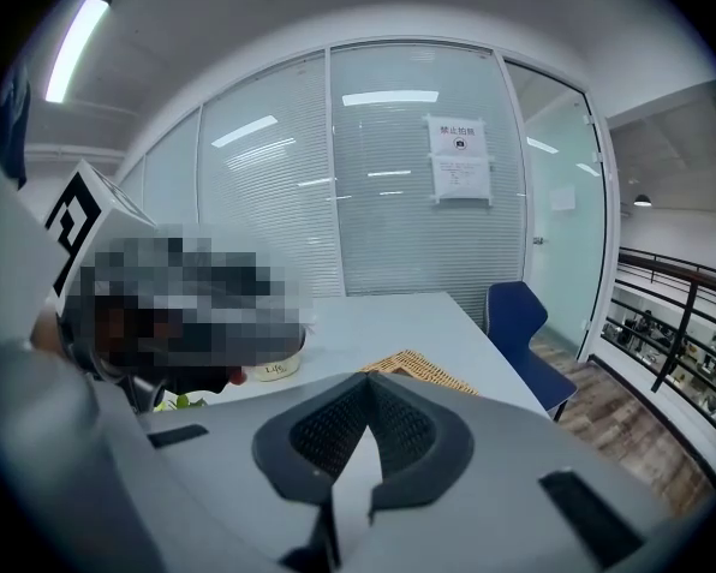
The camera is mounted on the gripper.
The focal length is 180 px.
In this picture, how far from the camera is the spot at (424,126) in cm? Digits only. 74.3
How far is the spot at (354,264) away from the paper notice seen at (459,161) in cm? Digits only. 79.6
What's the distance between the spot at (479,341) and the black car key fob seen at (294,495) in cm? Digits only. Not in the image
Need depth of the blue chair from the camera. (in cm) Digits only. 72.0
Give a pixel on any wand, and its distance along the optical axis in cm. No wand in this image
What depth would a depth sensor at the camera report for the spot at (459,220) in cm? Digits only. 85.1
